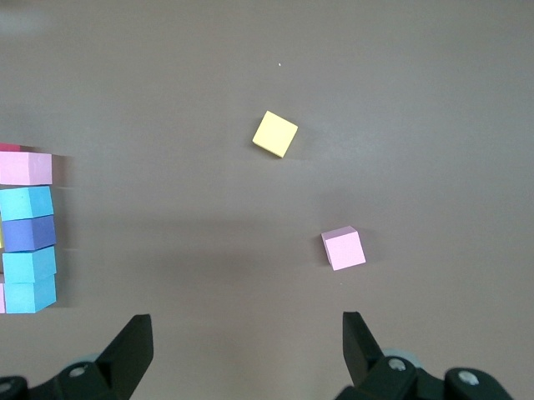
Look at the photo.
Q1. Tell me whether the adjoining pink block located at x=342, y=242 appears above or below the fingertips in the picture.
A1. Above.

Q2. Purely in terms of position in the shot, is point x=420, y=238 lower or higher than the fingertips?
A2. Higher.

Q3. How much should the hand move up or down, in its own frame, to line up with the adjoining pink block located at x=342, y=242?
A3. Down by 6.2 cm.

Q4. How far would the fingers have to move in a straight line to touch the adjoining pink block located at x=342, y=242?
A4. 44.3 cm.

